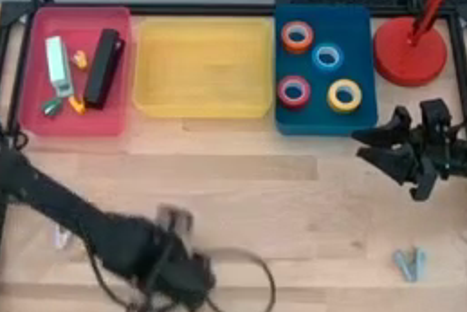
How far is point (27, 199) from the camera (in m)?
0.66
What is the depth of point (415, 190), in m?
0.80
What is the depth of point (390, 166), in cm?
85.2
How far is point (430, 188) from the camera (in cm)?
79.7
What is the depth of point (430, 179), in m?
0.79
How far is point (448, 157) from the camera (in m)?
0.85
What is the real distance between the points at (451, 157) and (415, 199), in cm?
9.7
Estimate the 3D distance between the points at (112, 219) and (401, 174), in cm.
41.7
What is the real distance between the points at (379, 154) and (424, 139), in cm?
7.5
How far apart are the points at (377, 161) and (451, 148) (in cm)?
11.0
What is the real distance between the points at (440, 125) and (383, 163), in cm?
10.0
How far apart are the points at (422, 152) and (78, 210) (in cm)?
49.7
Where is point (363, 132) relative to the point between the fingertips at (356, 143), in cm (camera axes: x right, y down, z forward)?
1.5, -1.5, 1.6
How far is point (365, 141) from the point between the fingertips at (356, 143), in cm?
3.0
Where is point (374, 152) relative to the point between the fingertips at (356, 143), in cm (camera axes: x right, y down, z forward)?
2.0, 1.1, -3.0
